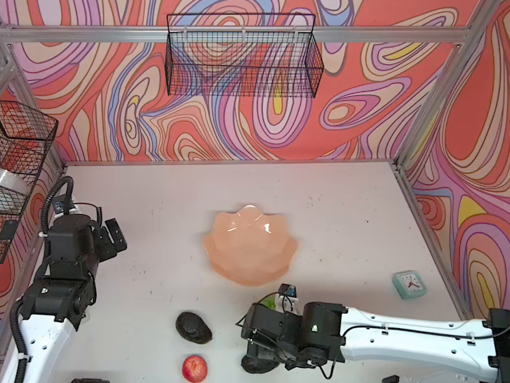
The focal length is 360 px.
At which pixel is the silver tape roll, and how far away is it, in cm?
(5, 178), 75.2 cm
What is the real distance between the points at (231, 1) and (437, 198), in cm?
82.9
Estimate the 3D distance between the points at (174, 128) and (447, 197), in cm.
84.5
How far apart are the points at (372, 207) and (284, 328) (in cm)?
69.8
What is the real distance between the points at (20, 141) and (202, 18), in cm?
61.3
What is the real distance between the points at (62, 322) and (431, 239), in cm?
106.6
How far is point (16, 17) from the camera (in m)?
0.89
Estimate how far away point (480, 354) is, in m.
0.43
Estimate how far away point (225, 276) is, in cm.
92.1
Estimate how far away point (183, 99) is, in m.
1.09
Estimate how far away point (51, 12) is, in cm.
88.9
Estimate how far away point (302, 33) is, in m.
0.91
